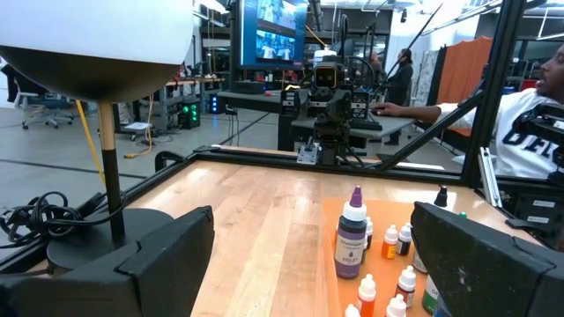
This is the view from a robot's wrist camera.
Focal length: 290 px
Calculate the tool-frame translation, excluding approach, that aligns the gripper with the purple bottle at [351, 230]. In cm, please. Aligning the claw with the purple bottle at [351, 230] in the gripper's own frame takes 7.0 centimeters right and 14.2 centimeters down.
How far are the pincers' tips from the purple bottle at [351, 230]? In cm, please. Distance from the claw tips to the purple bottle at [351, 230] is estimated at 25.7 centimeters.
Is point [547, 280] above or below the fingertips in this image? In the image, point [547, 280] is below the fingertips.
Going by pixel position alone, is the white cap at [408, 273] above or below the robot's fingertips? The white cap at [408, 273] appears below the robot's fingertips in the picture.
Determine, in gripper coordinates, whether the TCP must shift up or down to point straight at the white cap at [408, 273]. In the tool frame, pointing straight at the white cap at [408, 273] requires the gripper to move down.
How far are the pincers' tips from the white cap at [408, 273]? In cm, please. Distance from the claw tips to the white cap at [408, 273] is estimated at 26.6 centimeters.
